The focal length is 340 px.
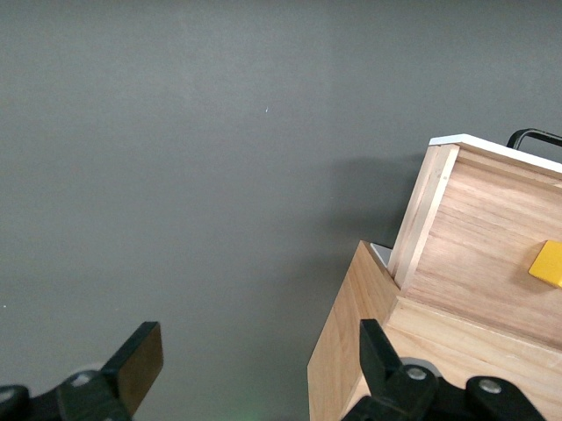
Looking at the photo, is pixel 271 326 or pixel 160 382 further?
pixel 160 382

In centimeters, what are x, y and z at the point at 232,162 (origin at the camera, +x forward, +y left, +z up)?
(53.0, 8.0, 8.0)

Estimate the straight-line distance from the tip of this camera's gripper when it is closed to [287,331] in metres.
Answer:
0.460

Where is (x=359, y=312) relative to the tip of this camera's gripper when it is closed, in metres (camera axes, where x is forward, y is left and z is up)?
(0.281, -0.110, -0.067)

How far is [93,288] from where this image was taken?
1.948 feet

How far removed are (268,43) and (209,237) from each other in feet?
1.018

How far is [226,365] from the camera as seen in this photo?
2.044 ft

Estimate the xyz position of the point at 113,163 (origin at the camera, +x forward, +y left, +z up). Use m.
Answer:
(0.537, 0.270, 0.081)

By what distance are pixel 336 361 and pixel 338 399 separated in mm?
59

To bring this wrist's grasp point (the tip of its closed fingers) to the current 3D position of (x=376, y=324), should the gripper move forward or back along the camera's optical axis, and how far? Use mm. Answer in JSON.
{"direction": "back", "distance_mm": 20}

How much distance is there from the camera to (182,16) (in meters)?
0.481

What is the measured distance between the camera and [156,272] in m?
0.582

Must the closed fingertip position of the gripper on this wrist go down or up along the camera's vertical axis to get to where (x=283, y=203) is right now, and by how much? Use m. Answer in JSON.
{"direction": "up", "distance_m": 0.080}

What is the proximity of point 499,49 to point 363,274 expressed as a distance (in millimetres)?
372

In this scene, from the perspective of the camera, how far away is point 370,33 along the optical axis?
0.478m

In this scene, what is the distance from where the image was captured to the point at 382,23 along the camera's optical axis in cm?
47.4

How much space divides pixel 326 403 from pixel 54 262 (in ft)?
1.649

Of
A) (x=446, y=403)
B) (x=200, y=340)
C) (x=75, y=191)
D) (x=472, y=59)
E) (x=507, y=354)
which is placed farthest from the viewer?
(x=200, y=340)

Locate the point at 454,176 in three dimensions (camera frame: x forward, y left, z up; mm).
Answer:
(417, -210, 46)

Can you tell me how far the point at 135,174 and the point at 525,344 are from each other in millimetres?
562

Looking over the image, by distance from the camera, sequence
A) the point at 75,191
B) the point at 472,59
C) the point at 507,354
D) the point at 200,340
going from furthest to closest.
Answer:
the point at 200,340, the point at 75,191, the point at 472,59, the point at 507,354

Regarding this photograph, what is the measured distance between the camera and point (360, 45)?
1.583 ft

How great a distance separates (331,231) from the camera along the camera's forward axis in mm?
553

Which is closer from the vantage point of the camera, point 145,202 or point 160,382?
point 145,202

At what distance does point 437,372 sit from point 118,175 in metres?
0.521

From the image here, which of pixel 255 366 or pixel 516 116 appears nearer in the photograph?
pixel 516 116

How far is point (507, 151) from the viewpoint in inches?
13.49
